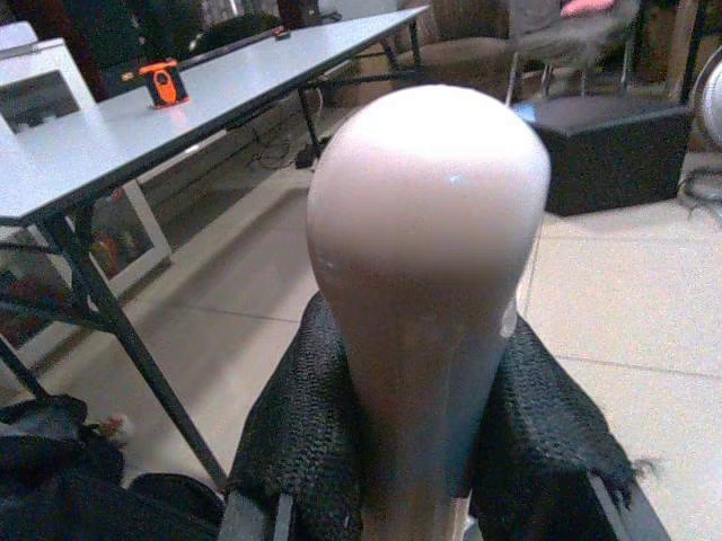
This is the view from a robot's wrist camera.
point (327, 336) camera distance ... 66 millimeters
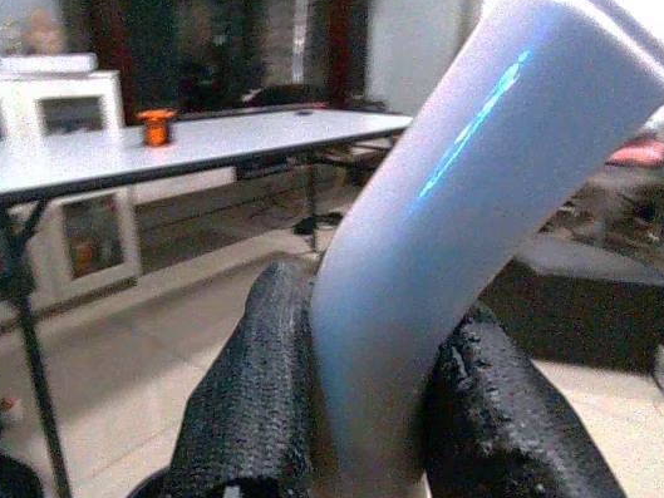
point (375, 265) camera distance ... 67 millimeters
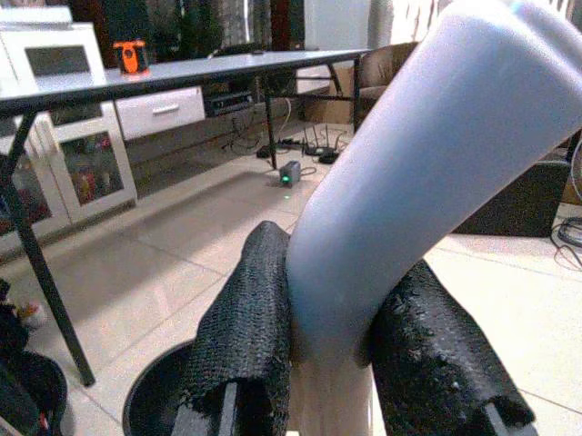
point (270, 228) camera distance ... 85 millimeters
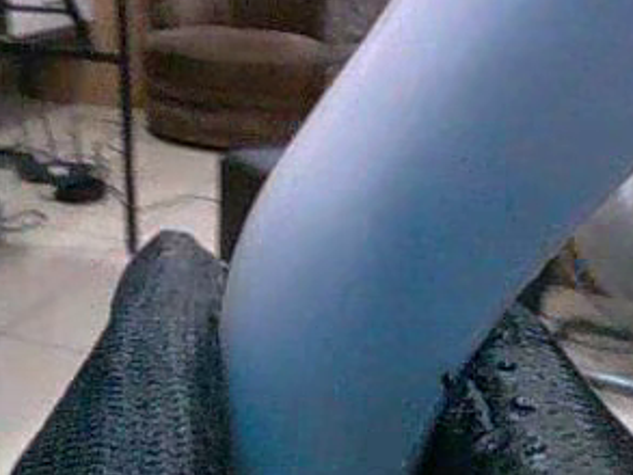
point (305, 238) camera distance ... 70 millimeters
